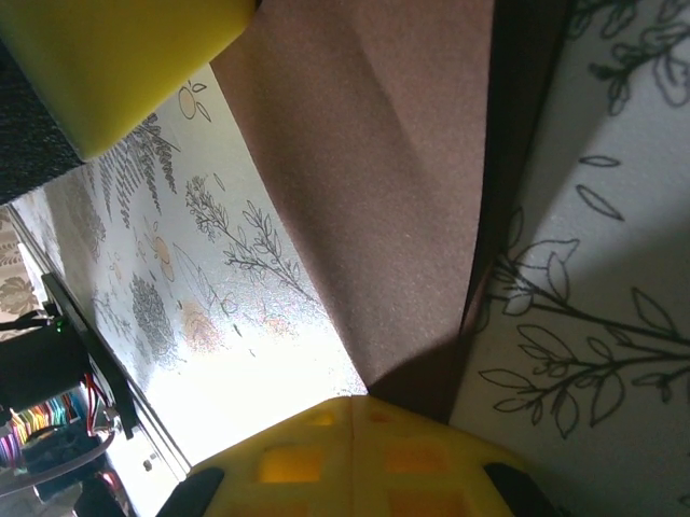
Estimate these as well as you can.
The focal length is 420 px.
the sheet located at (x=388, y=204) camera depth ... 68 mm
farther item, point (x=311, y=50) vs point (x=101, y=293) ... Point (x=101, y=293)
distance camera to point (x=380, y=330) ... 79 mm
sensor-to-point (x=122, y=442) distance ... 437 mm
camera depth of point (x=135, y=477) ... 451 mm
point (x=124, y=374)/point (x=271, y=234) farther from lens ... Point (x=124, y=374)
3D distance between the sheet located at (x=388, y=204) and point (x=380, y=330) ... 25 mm
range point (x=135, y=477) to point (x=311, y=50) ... 521 mm
